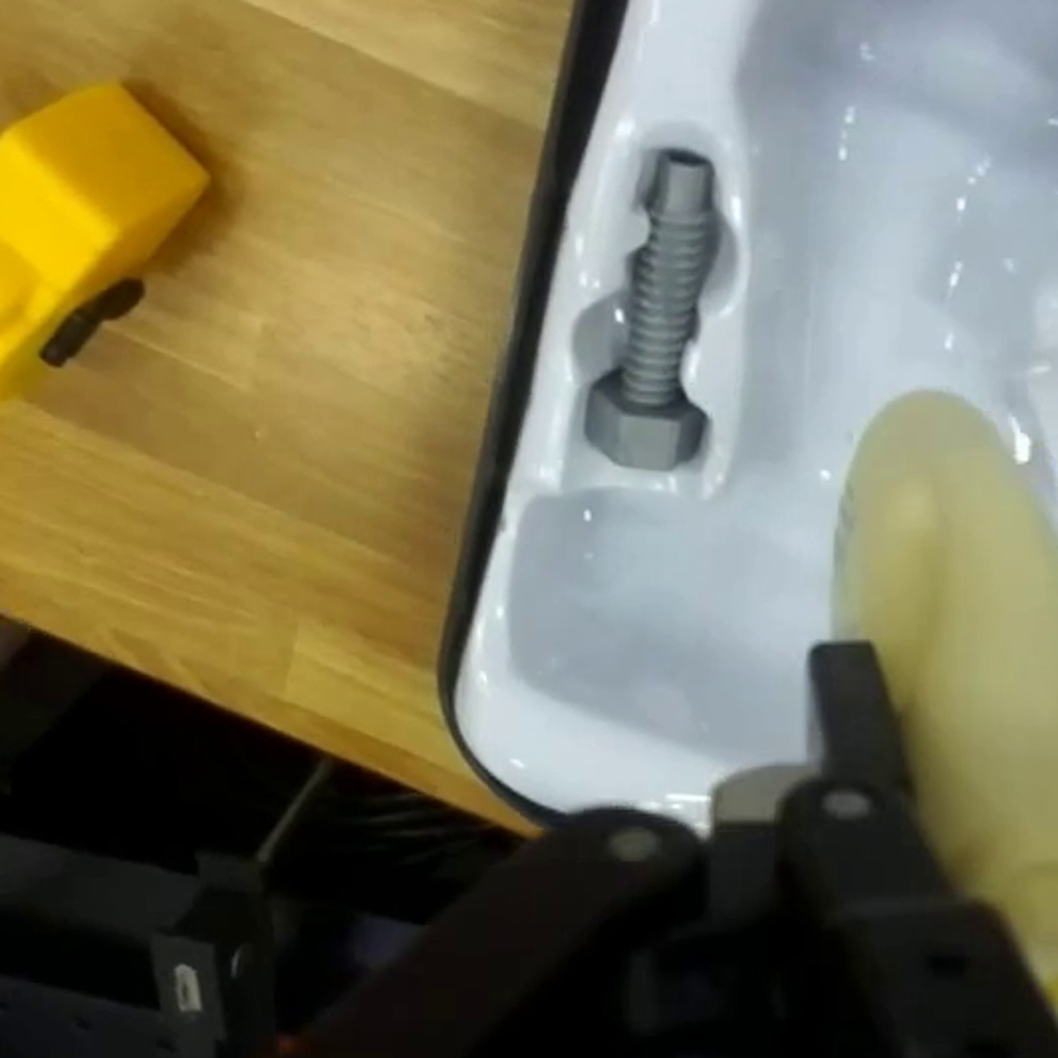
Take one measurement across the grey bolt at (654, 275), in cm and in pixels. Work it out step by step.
Physical size ≈ 5.1 cm
Endpoints: (642, 468), (662, 151)
Apparent size = √((662 - 642)² + (468 - 151)²) = 318 px
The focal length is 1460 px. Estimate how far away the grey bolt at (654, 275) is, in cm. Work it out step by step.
Depth = focal length × physical size / apparent size = 1460 × 5.1 / 318 = 23.4 cm
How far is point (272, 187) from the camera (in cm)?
28.1
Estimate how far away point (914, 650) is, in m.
0.163
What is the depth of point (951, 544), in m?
0.174
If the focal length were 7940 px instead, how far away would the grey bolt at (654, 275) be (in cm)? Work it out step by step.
Depth = focal length × physical size / apparent size = 7940 × 5.1 / 318 = 127.3 cm
